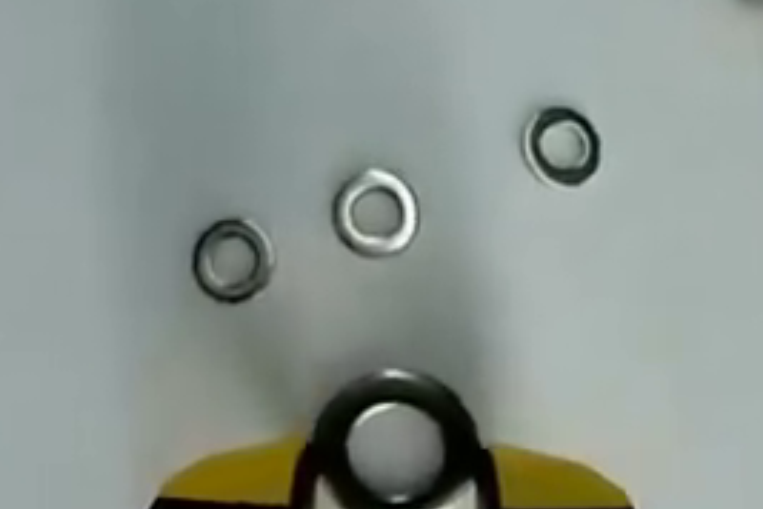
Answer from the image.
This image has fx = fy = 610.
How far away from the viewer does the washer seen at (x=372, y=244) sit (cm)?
That's 13.4 centimetres.
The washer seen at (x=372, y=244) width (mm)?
Best guess: 19 millimetres.
